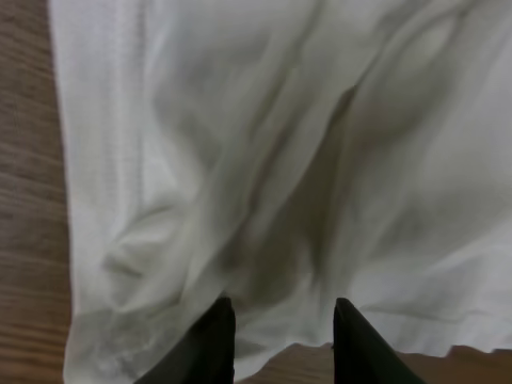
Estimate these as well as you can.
> How far are the tips of the gripper jaws from the cloth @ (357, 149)?
Options: 222mm | 118mm | 418mm | 63mm
63mm
